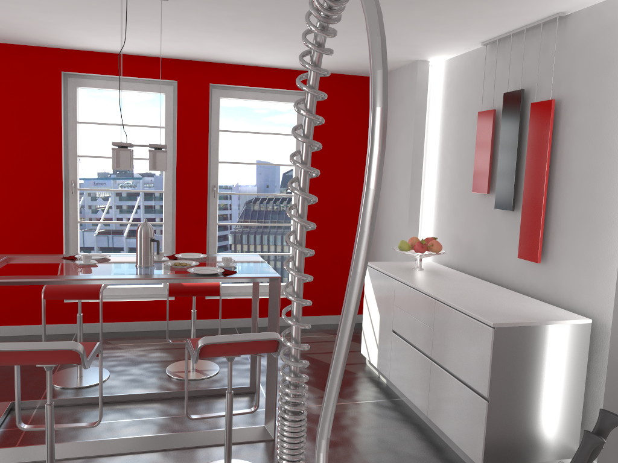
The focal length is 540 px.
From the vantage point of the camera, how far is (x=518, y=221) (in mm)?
3609

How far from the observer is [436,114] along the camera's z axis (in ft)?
15.5

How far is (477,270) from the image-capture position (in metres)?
4.07

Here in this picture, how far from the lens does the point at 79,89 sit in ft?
16.2

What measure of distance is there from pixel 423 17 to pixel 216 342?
236cm

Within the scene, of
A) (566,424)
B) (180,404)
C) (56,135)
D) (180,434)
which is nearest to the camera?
(566,424)

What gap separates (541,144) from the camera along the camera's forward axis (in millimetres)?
3303

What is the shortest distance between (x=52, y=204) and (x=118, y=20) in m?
1.95

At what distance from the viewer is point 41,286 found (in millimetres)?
4929

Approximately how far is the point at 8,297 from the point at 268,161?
2726 millimetres

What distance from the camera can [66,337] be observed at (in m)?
4.92

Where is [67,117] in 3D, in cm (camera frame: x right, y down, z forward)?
(-223, -105, 493)

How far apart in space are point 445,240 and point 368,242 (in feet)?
14.1

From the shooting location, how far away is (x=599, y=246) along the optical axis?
293cm

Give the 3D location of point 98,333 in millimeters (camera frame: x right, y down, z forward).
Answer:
(-1996, 965, 5080)

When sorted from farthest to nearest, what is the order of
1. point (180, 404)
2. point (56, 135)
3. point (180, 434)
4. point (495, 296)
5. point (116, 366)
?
point (56, 135) > point (116, 366) > point (180, 404) > point (495, 296) > point (180, 434)

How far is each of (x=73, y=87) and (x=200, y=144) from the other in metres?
1.24

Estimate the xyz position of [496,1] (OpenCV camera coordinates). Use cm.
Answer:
(105, -129, 300)

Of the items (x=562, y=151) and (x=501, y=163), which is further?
(x=501, y=163)

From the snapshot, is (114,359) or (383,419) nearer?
(383,419)

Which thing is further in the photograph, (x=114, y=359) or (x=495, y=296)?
(x=114, y=359)

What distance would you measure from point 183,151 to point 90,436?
2773 mm

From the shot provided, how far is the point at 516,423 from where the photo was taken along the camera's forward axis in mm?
2837
